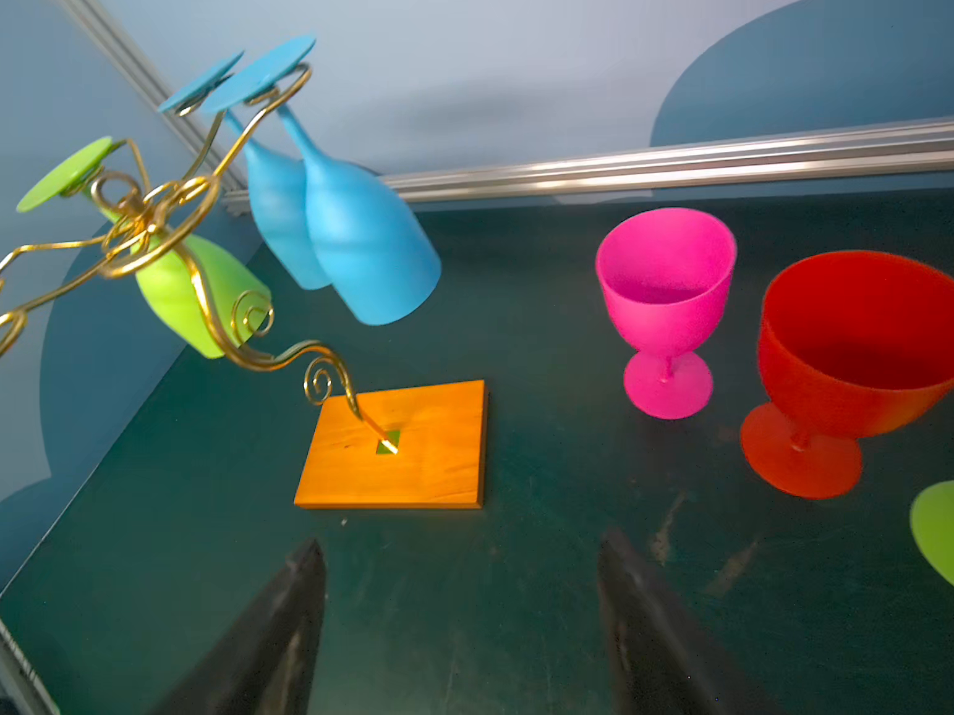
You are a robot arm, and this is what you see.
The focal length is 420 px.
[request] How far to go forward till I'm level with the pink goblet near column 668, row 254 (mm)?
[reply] 246
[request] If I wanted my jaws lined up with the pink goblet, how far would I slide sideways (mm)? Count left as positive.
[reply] -171
